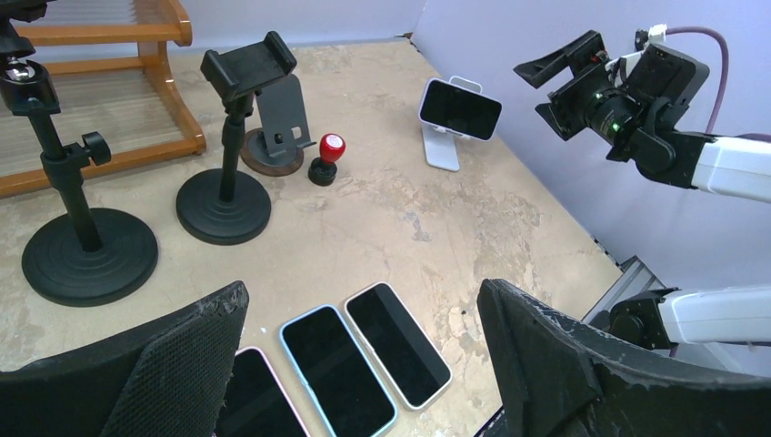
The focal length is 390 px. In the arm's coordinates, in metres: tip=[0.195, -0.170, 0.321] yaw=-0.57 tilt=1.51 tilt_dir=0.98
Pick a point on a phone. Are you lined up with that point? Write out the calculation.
Phone: at (335, 372)
Spot straight below the gripper: (265, 436)
Offset right in the image: about 0.062 m
Offset up in the image: about 0.065 m
Image right, in the arm's axes = (cos(yaw), sin(yaw)) = (cos(-0.57), sin(-0.57)) = (0.842, -0.540)
Image up, in the arm's axes = (-sin(yaw), cos(yaw)) = (0.540, 0.842)
Move = offset right * image right + offset up * image up = 0.062 * (0.842, -0.540) + 0.065 * (0.540, 0.842) = (0.087, 0.021) m
Goal = tip + move = (0.195, -0.170) + (0.087, 0.021) = (0.282, -0.149) m
Length of the move = sqrt(0.087^2 + 0.021^2) = 0.089 m
Lined up (within 0.02 m)? 0.089 >= 0.02, so no
